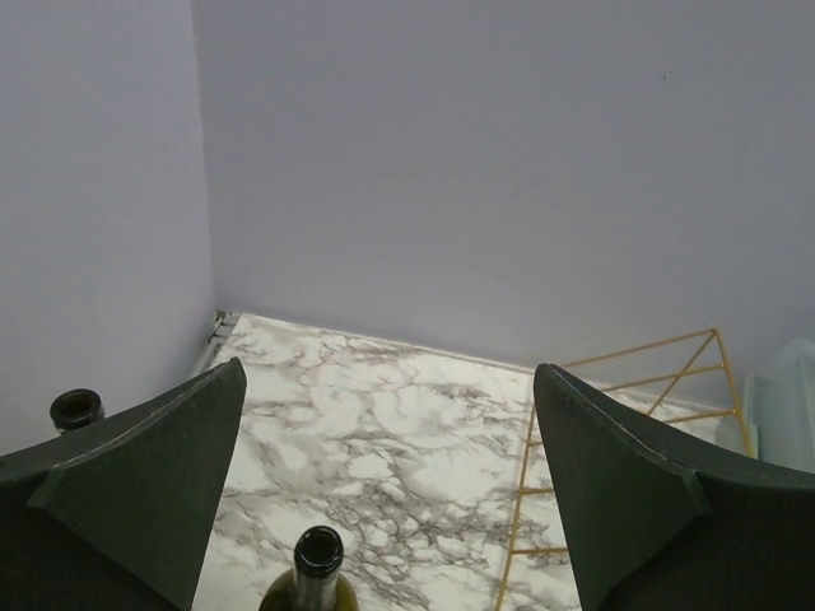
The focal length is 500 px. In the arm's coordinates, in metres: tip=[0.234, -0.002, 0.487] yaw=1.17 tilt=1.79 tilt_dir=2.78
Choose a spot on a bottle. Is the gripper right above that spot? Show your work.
Bottle: pixel (78, 407)
Going straight down, the gripper lands: below the picture
Offset right in the picture: about -0.186 m
Offset up in the picture: about 0.120 m
Picture right, in the arm's axes = (cos(yaw), sin(yaw)) = (cos(1.17), sin(1.17)) = (0.390, 0.921)
Picture up, in the arm's axes = (-sin(yaw), cos(yaw)) = (-0.921, 0.390)
Move = offset right * picture right + offset up * picture up = -0.186 * (0.390, 0.921) + 0.120 * (-0.921, 0.390) = (-0.183, -0.125) m
Goal = tip + move = (0.234, -0.002) + (-0.183, -0.125) = (0.051, -0.127) m
Length of the move = sqrt((-0.183)^2 + (-0.125)^2) = 0.222 m
Lined up (within 0.02 m)? 0.222 >= 0.02, so no
